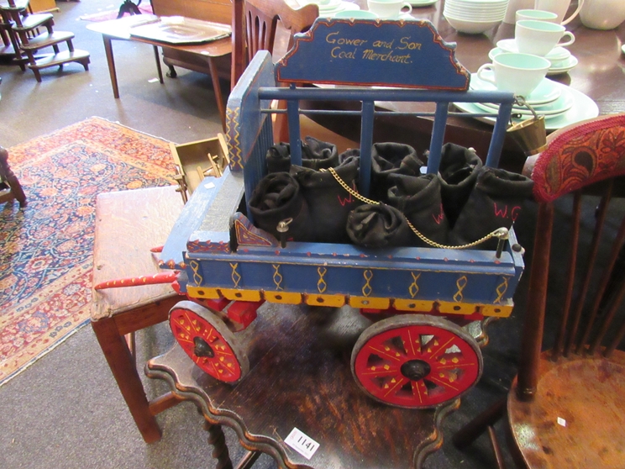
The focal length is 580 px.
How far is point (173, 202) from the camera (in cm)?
135.0
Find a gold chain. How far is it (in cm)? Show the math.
Pixel: (427, 240)
Edges: (321, 170), (506, 237)
Size in pixels = √((506 - 321)² + (237 - 170)²) = 197 px
True size ≈ 24.3 cm
Depth = focal length × true size / size in pixels = 580 × 24.3 / 197 = 71.5 cm
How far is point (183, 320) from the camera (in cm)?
86.7
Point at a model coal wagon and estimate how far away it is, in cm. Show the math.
Pixel: (353, 217)
Edges: (359, 385), (363, 22)
Size in pixels = √((363 - 359)² + (385 - 22)²) = 363 px
True size ≈ 48.7 cm
Depth = focal length × true size / size in pixels = 580 × 48.7 / 363 = 77.8 cm
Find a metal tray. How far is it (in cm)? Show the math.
Pixel: (181, 30)
Edges: (130, 30), (231, 31)
Size in pixels = √((231 - 130)² + (31 - 30)²) = 101 px
True size ≈ 44.7 cm
Depth = focal length × true size / size in pixels = 580 × 44.7 / 101 = 256.7 cm
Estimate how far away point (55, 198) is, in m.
2.098
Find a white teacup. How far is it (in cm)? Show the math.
Pixel: (515, 72)
Edges: (477, 74), (546, 71)
Size in pixels = √((546 - 477)² + (74 - 71)²) = 69 px
True size ≈ 11.5 cm
Depth = focal length × true size / size in pixels = 580 × 11.5 / 69 = 96.7 cm
